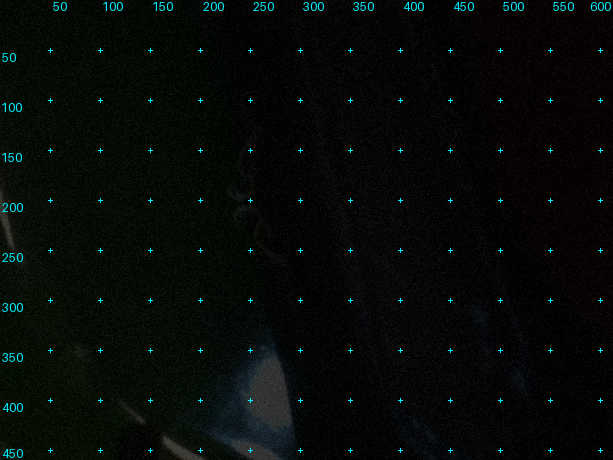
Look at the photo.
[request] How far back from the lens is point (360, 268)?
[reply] 0.225 meters
